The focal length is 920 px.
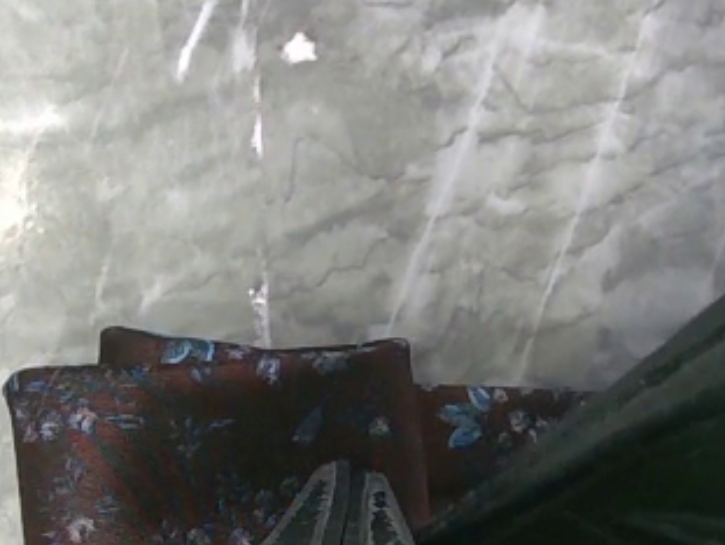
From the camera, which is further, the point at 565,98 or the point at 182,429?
the point at 565,98

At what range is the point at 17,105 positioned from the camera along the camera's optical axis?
0.161 metres

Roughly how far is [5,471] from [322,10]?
0.332ft

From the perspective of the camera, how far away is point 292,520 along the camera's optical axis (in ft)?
0.380

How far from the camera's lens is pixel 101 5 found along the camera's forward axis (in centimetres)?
16.6

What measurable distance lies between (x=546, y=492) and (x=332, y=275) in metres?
0.073

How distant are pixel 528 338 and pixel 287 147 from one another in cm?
6.1

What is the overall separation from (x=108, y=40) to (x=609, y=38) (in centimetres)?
10.0

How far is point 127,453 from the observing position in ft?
0.457

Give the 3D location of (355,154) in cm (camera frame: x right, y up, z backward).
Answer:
(-0.1, 2.2, -17.7)

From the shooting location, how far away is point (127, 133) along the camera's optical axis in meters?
0.166

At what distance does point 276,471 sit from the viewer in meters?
0.146

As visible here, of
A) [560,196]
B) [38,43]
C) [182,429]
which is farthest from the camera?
[560,196]

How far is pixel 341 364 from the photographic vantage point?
0.151m

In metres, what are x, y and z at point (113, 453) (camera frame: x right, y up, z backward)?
(-0.038, -0.028, -0.139)

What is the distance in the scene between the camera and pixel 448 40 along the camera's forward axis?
18.4cm

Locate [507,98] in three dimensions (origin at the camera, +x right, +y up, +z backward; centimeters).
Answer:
(2.9, 3.4, -18.6)

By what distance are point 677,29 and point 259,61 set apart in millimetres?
90

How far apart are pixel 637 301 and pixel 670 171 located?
29 millimetres

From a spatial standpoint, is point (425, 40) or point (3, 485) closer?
point (3, 485)

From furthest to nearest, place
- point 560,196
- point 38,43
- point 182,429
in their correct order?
1. point 560,196
2. point 38,43
3. point 182,429

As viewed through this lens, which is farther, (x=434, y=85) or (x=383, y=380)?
(x=434, y=85)

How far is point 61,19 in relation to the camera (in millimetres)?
164
